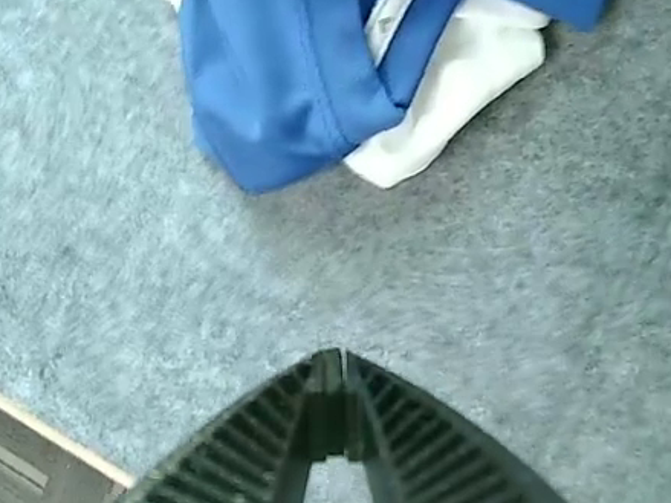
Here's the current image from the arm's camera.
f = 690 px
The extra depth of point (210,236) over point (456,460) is 0.201 m.
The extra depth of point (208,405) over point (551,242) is 0.051 m.
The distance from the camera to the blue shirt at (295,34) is 0.229 m.
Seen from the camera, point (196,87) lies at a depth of 0.250 m.
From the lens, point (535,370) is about 0.254 m away.
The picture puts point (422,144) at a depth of 0.240 m.
